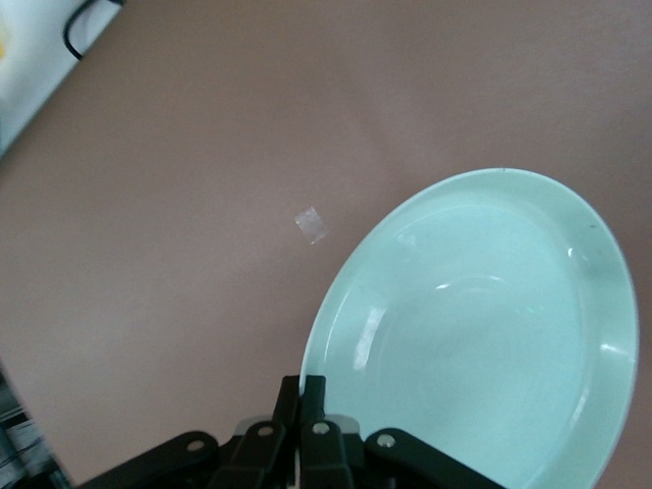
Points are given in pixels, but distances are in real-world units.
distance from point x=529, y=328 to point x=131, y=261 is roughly 18 inches
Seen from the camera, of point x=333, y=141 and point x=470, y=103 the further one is point x=333, y=141.
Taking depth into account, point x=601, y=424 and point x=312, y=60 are 12 inches apart.
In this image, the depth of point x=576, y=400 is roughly 7 inches.
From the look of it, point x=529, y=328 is 7 inches from the camera.
